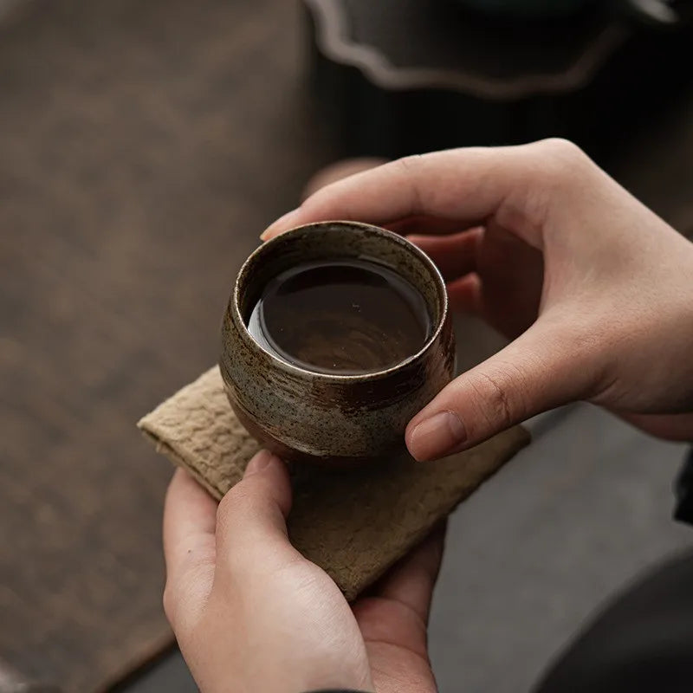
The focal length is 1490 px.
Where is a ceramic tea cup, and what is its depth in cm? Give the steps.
Pixel: (331, 397)
Opposite edges: (305, 459), (367, 225)
Size in pixels = √((367 - 305)² + (459 - 225)²) = 242 px
Actual size ≈ 6.9 cm
Depth = focal length × actual size / size in pixels = 1490 × 6.9 / 242 = 42.5 cm
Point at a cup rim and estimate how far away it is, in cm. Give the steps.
Pixel: (345, 377)
Opposite edges: (232, 302), (447, 306)
Size in pixels = √((447 - 232)² + (306 - 302)²) = 215 px
Actual size ≈ 6.1 cm
Depth = focal length × actual size / size in pixels = 1490 × 6.1 / 215 = 42.3 cm
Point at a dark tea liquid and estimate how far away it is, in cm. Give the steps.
Pixel: (341, 318)
Opposite edges: (251, 314), (430, 320)
Size in pixels = √((430 - 251)² + (320 - 314)²) = 179 px
Actual size ≈ 5.5 cm
Depth = focal length × actual size / size in pixels = 1490 × 5.5 / 179 = 45.8 cm
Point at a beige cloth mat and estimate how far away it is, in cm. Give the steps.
Pixel: (326, 499)
Opposite edges: (142, 430), (443, 516)
Size in pixels = √((443 - 142)² + (516 - 430)²) = 313 px
Actual size ≈ 9.9 cm
Depth = focal length × actual size / size in pixels = 1490 × 9.9 / 313 = 47.1 cm
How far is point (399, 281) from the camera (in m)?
0.457
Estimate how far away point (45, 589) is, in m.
0.603
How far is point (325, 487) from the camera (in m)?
0.468
